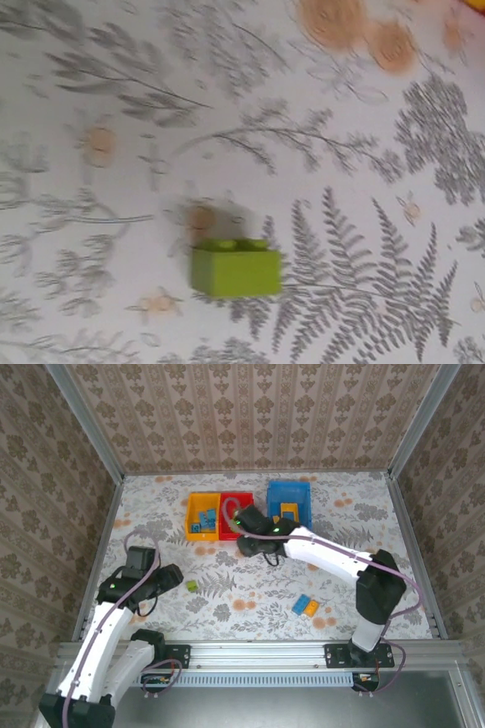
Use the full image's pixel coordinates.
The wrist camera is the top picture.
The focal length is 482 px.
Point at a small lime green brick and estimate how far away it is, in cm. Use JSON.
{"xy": [235, 268], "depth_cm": 20.1}
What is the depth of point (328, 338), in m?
0.25
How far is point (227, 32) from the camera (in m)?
0.23
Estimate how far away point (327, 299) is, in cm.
25.2
